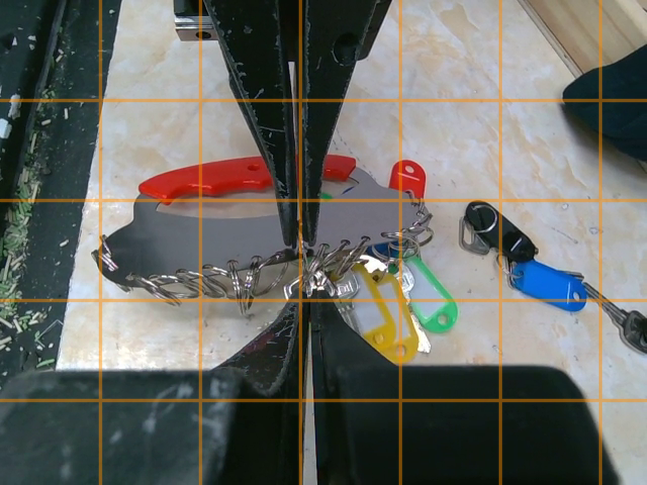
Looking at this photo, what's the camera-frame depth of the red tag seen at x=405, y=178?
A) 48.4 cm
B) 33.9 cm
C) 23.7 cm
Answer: C) 23.7 cm
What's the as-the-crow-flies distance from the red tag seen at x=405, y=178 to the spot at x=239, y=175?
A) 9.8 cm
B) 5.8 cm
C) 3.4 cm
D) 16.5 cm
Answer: A) 9.8 cm
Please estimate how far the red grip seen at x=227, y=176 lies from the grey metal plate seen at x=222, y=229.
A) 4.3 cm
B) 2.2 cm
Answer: A) 4.3 cm
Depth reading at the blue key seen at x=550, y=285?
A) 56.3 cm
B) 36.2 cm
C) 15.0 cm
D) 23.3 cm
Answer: D) 23.3 cm
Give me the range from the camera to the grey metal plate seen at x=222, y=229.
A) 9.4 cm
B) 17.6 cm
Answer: B) 17.6 cm
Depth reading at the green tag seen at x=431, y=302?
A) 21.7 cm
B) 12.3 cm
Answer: A) 21.7 cm
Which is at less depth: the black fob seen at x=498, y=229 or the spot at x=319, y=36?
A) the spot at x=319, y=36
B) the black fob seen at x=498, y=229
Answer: A) the spot at x=319, y=36
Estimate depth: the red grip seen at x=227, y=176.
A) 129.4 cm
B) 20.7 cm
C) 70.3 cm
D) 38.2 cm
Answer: B) 20.7 cm
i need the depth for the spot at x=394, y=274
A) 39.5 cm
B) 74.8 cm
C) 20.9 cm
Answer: C) 20.9 cm
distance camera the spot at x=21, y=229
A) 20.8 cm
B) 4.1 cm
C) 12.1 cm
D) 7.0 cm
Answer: A) 20.8 cm
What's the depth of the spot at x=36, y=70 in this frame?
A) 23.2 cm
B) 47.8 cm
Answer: A) 23.2 cm
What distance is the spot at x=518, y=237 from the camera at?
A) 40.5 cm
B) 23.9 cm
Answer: B) 23.9 cm
